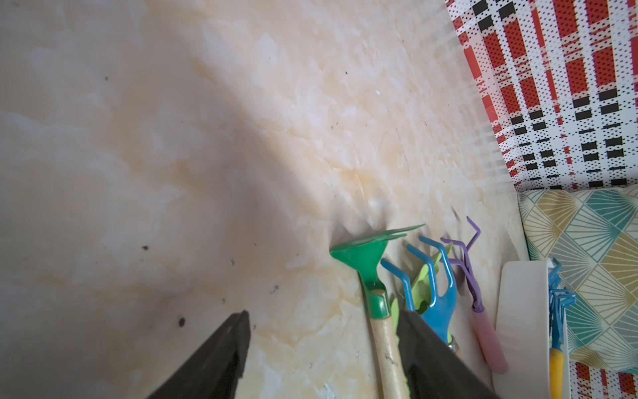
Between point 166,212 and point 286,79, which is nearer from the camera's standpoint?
point 166,212

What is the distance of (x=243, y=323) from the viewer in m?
0.10

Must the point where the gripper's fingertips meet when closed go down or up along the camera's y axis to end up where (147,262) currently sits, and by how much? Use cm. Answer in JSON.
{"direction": "up", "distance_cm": 2.3}

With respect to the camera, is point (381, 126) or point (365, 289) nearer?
point (365, 289)

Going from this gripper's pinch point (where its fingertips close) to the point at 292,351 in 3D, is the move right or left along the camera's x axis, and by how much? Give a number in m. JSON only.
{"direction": "left", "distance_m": 0.019}

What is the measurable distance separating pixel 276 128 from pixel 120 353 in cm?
13.2

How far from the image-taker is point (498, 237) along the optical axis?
17.29 inches

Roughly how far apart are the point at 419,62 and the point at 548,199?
51.3cm

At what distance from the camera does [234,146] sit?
0.13m

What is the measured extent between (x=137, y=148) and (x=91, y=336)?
75mm

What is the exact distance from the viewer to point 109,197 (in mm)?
96

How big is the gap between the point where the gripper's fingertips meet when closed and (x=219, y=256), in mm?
65

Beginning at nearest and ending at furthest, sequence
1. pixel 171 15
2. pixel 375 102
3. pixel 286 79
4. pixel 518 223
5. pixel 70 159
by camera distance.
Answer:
pixel 70 159
pixel 171 15
pixel 286 79
pixel 375 102
pixel 518 223

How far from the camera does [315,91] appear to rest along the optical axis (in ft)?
0.58

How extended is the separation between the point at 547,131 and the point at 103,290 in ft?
2.54

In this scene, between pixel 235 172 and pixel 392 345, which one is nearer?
pixel 235 172

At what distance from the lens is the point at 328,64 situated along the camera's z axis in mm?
191

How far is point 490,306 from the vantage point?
14.52 inches

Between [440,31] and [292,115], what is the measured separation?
14.06 inches

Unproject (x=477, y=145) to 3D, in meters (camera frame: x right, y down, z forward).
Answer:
(0.290, -0.090, 0.419)

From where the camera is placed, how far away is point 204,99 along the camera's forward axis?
125 millimetres

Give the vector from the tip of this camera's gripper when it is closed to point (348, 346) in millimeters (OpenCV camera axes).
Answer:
(19, 55, 74)

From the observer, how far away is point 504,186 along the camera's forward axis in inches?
20.15

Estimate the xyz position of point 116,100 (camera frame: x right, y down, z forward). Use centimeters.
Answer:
(-9.3, -4.1, 10.1)

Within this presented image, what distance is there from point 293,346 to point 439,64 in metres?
0.40

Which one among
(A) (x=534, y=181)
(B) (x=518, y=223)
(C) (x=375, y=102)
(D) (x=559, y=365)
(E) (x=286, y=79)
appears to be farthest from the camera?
(A) (x=534, y=181)

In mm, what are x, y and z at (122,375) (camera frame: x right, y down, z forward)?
(-83, 69, 93)
